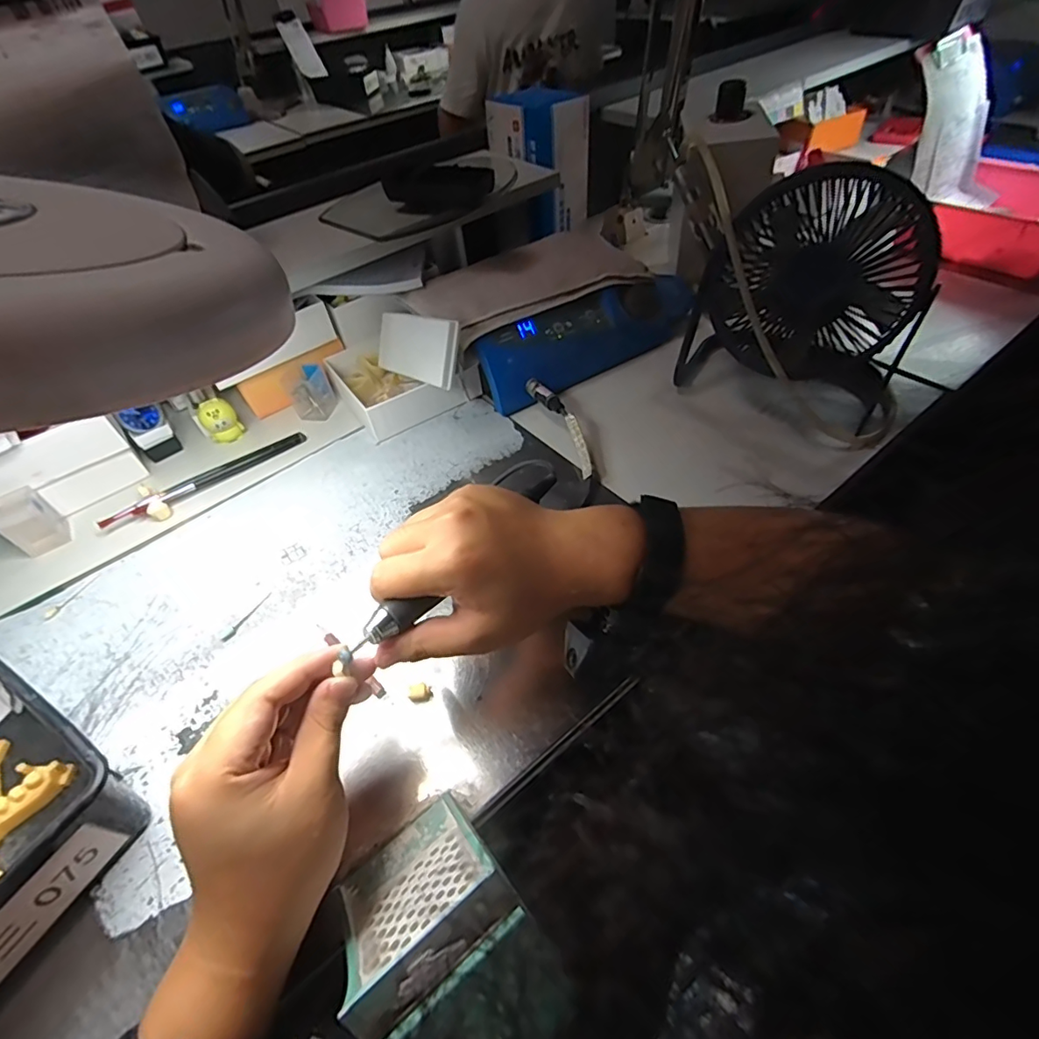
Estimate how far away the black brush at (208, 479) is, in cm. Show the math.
Opposite edges: (98, 528), (306, 440)
Real size across the line of sight ≈ 22.1 cm
Size in pixels = sqrt((306 - 98)^2 + (528 - 440)^2) = 226 px
Focal length ≈ 520 px
Depth = focal length * real size / size in pixels = 520 * 22.1 / 226 = 50.8 cm
